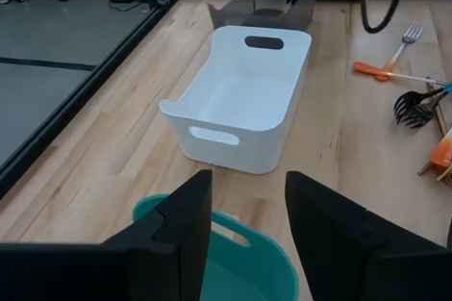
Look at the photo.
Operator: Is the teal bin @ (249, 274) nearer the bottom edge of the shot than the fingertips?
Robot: Yes.
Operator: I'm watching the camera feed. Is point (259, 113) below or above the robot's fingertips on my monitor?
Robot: In the photo, point (259, 113) is above the robot's fingertips.
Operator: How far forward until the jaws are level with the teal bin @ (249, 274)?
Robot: I'd say 0.112 metres.
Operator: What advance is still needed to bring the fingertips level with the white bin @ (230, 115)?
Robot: The white bin @ (230, 115): 0.319 metres.
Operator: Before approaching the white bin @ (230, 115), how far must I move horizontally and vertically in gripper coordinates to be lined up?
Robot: Go 0.004 metres to the left and 0.069 metres down.
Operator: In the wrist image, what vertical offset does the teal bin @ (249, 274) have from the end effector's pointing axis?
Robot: About 0.149 metres down.
